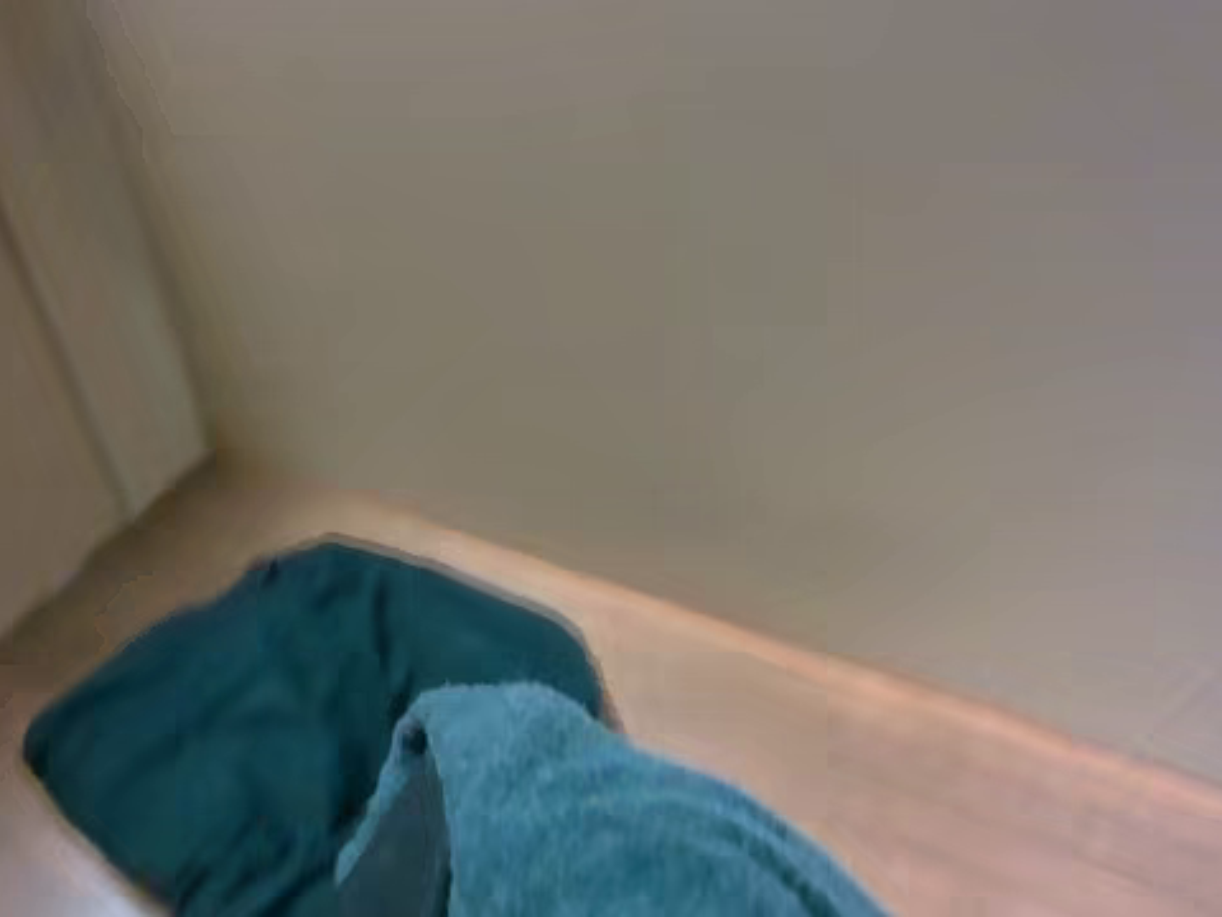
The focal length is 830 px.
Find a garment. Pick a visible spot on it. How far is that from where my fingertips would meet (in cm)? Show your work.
Where the fingertips would meet: pixel (493, 751), depth ≈ 9.5 cm
Garment: pixel (210, 752), depth ≈ 48.4 cm
Forward = object depth - fingertip depth = 48.4 - 9.5 = 38.9 cm
Right of the fingertips ≈ -17.1 cm
Down from the fingertips ≈ 13.9 cm
Total distance = sqrt(forward^2 + right^2 + down^2) = sqrt(38.9^2 + (-17.1)^2 + 13.9^2) = 44.7 cm
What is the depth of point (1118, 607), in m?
0.51
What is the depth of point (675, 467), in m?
0.60
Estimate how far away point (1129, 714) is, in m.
0.56
